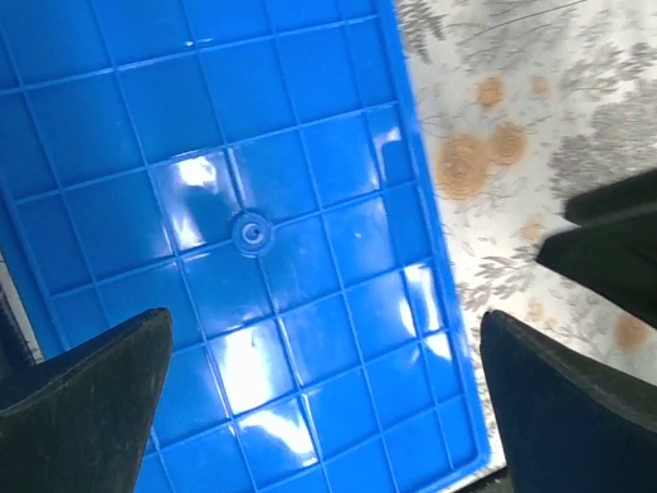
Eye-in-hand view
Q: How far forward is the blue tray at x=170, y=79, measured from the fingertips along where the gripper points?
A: Around 4.4 inches
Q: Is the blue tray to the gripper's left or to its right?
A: Left
